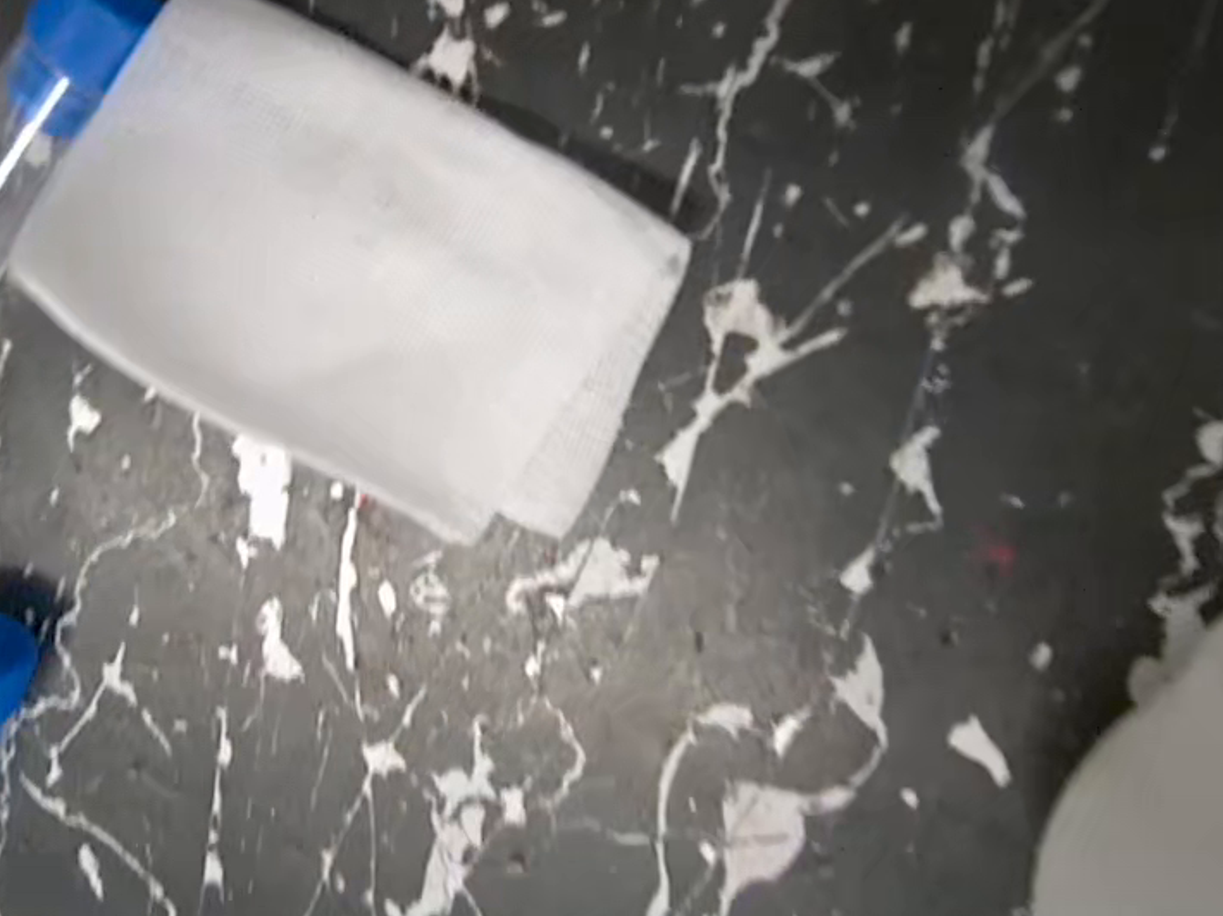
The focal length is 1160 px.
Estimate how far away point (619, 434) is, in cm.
16.6
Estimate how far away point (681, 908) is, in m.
0.191
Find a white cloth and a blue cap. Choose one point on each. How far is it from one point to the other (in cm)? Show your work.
White cloth: at (314, 252), depth ~ 15.9 cm
Blue cap: at (95, 9), depth ~ 14.6 cm
Offset across the image ~ 3.8 cm
Depth offset = 15.9 - 14.6 = 1.3 cm
Distance = sqrt(offset across the image**2 + depth offset**2) = sqrt(3.8**2 + 1.3**2) = 4.0 cm
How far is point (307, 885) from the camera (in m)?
0.207
